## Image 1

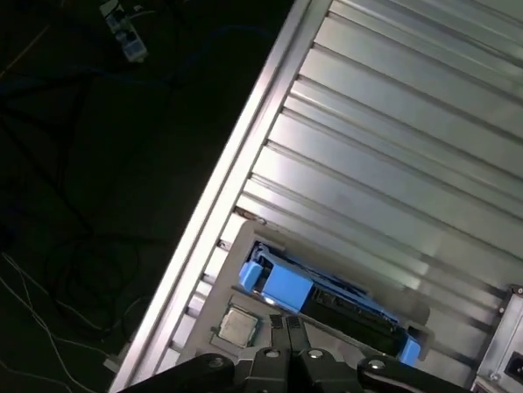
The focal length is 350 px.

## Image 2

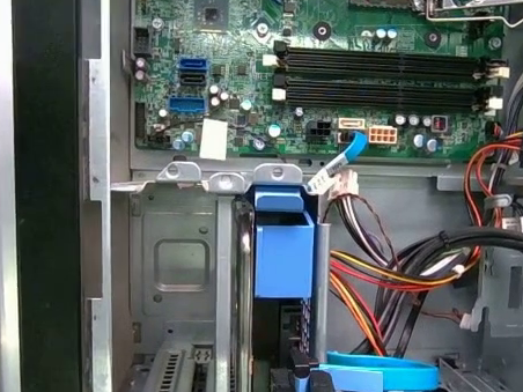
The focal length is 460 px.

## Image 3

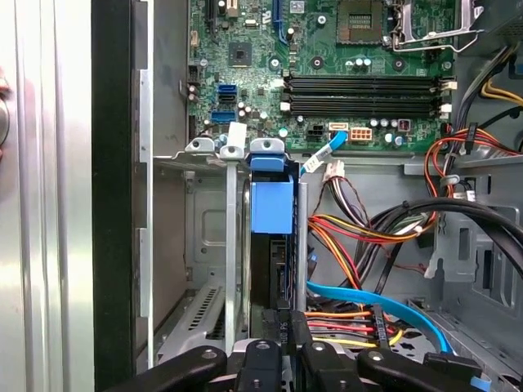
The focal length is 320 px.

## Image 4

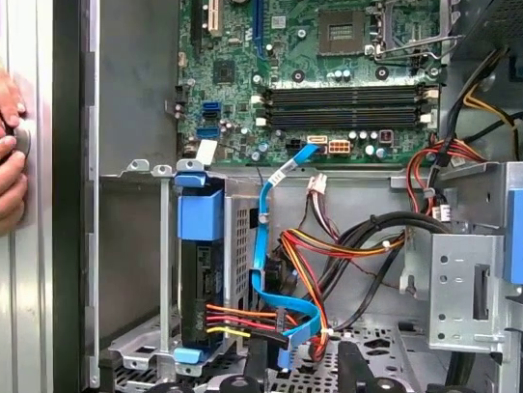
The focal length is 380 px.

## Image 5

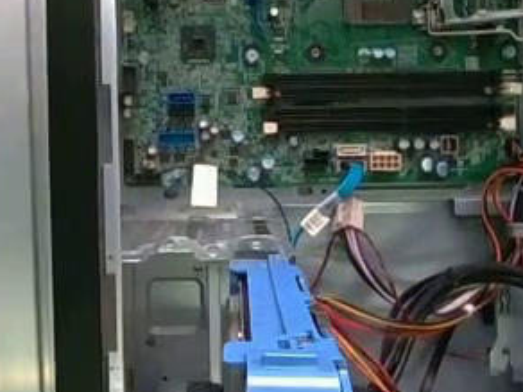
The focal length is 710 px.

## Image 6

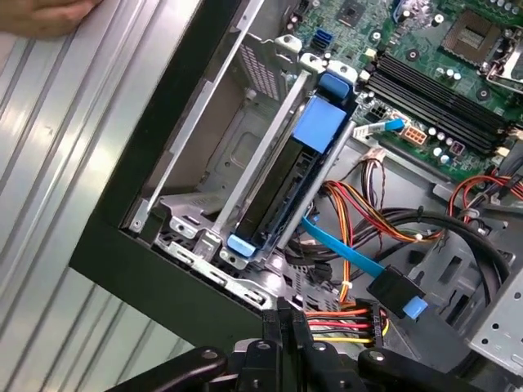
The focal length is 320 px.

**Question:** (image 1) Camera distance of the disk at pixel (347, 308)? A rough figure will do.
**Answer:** ~0.2 m

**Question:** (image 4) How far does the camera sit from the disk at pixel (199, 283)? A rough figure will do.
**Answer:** ~0.2 m

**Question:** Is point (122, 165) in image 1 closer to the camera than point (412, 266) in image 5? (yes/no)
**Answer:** No

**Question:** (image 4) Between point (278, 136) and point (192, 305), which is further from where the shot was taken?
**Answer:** Point (278, 136)

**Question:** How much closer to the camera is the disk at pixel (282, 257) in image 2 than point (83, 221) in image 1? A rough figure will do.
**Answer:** 1.0 m

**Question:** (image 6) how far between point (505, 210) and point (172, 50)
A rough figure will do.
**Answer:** ~0.4 m

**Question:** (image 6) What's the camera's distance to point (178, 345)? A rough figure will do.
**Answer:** ~0.4 m

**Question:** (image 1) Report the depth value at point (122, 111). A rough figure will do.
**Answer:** ~1.2 m

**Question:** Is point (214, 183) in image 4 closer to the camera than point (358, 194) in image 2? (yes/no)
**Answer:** Yes

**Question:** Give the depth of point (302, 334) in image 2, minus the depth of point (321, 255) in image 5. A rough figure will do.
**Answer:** -0.3 m

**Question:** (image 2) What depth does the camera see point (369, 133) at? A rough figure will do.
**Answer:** ~0.3 m

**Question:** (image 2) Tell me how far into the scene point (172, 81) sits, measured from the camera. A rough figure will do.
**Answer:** ~0.3 m

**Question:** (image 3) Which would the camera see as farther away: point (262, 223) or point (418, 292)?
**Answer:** Point (418, 292)

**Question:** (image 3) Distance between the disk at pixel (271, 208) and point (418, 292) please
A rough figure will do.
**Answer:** ~0.2 m

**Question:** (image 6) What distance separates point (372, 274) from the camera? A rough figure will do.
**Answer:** ~0.2 m

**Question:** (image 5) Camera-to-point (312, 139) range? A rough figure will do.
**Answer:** ~0.4 m

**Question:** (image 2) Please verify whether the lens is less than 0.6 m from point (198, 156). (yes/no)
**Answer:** Yes

